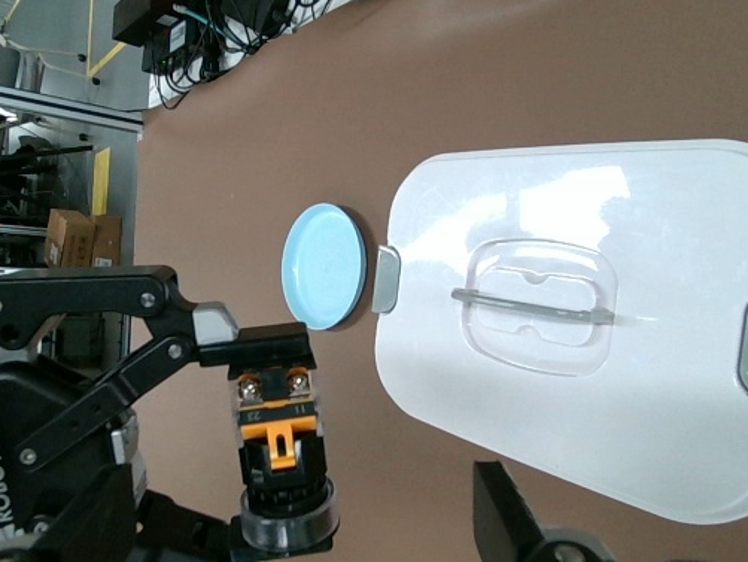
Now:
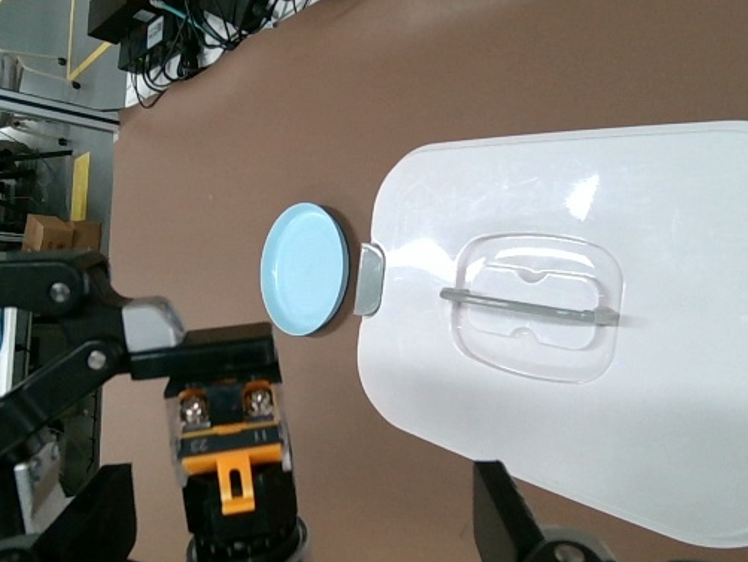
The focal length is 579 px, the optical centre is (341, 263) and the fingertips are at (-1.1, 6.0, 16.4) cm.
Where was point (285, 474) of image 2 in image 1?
[318, 438]
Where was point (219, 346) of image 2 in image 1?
[267, 341]
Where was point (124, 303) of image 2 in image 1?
[193, 307]
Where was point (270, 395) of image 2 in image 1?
[307, 379]
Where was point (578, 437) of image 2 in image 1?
[575, 425]
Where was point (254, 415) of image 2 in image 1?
[294, 393]
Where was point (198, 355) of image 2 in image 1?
[251, 347]
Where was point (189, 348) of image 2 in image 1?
[244, 342]
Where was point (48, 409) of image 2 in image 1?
[139, 388]
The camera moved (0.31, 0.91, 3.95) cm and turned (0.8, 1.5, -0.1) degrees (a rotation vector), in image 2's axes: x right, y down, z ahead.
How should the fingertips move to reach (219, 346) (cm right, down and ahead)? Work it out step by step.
In image 1: (267, 341)
Lens distortion: small
With the camera's turn undone = (267, 341) rotated by (-0.8, -1.5, 0.1) degrees = (251, 349)
Disparity in x = 251 − 219 = 32 px
Pixels from centre = 251 − 341 = -90 px
Depth = (focal length × move right − pixels from centre × move ahead) ÷ disparity = (579 × 0.31 − (-90) × 3.95) ÷ 32 = (179.49 − (-355.5)) ÷ 32 = 534.99 ÷ 32 = 16.7 cm
Right of the camera = (x − centre x) × depth ÷ focal length = (219 − 341) × 16.7 ÷ 579 = -3.5 cm
Down from the camera = (y − centre y) × depth ÷ focal length = (346 − 263) × 16.7 ÷ 579 = 2.4 cm
Offset = (right, down, depth) − fingertips = (-3.5, 2.4, 16.7) − (-1.1, 6.0, 16.4) = (-2.4, -3.6, 0.3) cm
Would the fingertips close on that exact spot? no
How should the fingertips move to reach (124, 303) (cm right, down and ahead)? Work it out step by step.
In image 1: (193, 307)
Lens distortion: small
With the camera's turn undone = (193, 307) rotated by (-0.8, -1.5, 0.1) degrees = (176, 315)
Disparity in x = 176 − 124 = 52 px
Pixels from centre = 176 − 341 = -165 px
Depth = (focal length × move right − pixels from centre × move ahead) ÷ disparity = (579 × 0.31 − (-165) × 3.95) ÷ 52 = (179.49 − (-651.75)) ÷ 52 = 831.24 ÷ 52 = 16.0 cm
Right of the camera = (x − centre x) × depth ÷ focal length = (124 − 341) × 16.0 ÷ 579 = -6.0 cm
Down from the camera = (y − centre y) × depth ÷ focal length = (303 − 263) × 16.0 ÷ 579 = 1.1 cm
Offset = (right, down, depth) − fingertips = (-6.0, 1.1, 16.0) − (-1.1, 6.0, 16.4) = (-4.9, -4.9, -0.4) cm
Would the fingertips close on that exact spot? no
